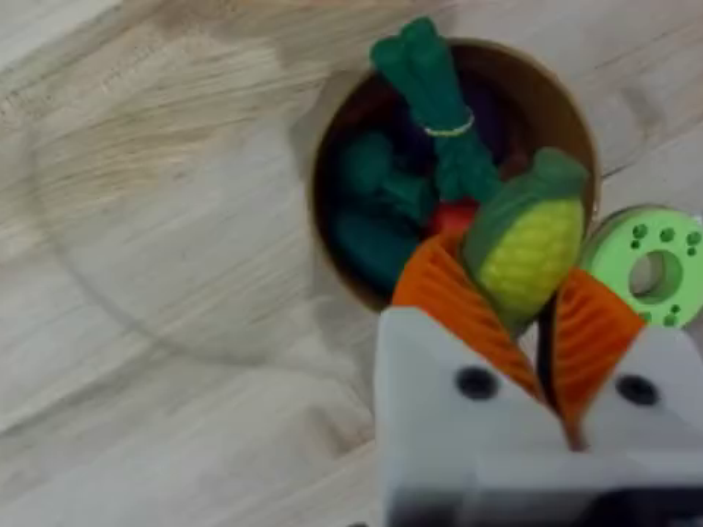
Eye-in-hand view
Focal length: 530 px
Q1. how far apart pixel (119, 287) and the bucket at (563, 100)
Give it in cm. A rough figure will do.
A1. Looks like 29 centimetres.

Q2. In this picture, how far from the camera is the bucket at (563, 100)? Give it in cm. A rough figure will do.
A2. Roughly 27 centimetres from the viewpoint.

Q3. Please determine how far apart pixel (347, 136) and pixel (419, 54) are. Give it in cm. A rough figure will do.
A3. Around 6 centimetres.

